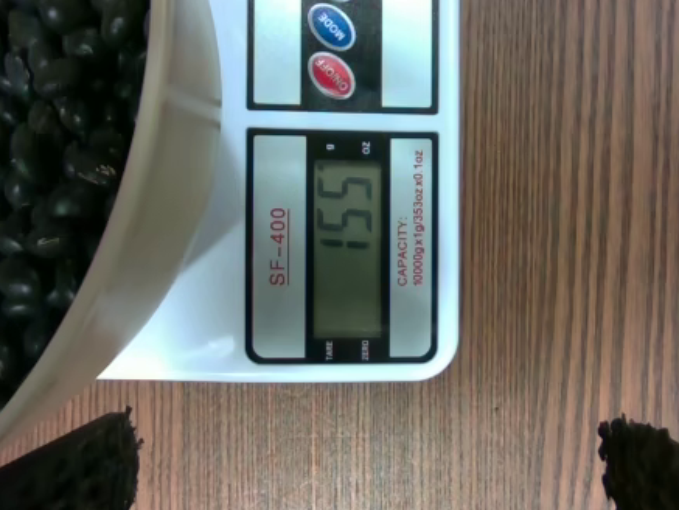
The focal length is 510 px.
Q: I'm wondering how far the grey display @ 348,240 is from the blue button @ 333,20. Answer in cm. Digits only.
A: 6.5
Q: Under 27 cm from the camera, the spot at 668,25? Write 1 for yes and 0 for no.
A: 1
Q: From the camera's point of view, is the blue button @ 333,20 more than 30 cm away? Write 1 for yes and 0 for no.
A: 0
Q: Depth to the grey display @ 348,240, please. Answer in cm. Digits only.
A: 14.8
